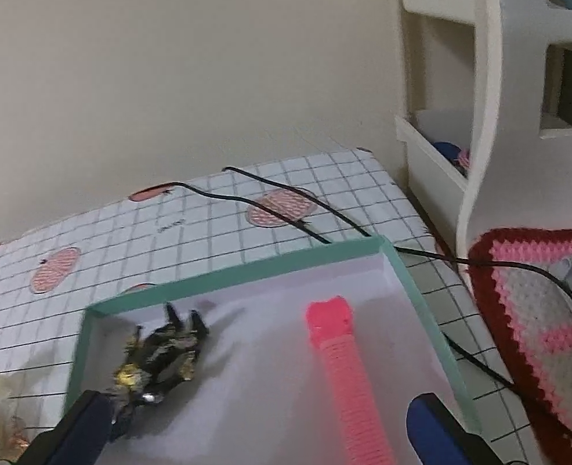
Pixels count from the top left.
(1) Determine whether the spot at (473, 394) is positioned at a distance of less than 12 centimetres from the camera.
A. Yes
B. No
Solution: B. No
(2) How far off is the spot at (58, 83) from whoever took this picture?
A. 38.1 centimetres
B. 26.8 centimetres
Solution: A. 38.1 centimetres
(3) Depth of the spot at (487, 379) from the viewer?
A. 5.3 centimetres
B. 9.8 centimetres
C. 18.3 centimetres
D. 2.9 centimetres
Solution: C. 18.3 centimetres
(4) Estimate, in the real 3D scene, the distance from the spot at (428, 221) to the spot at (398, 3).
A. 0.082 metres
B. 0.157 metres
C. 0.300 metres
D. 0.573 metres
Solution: C. 0.300 metres
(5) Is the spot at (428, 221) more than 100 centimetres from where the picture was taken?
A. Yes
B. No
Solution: B. No
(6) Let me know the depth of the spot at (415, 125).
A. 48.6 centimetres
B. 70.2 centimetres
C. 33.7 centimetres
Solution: A. 48.6 centimetres
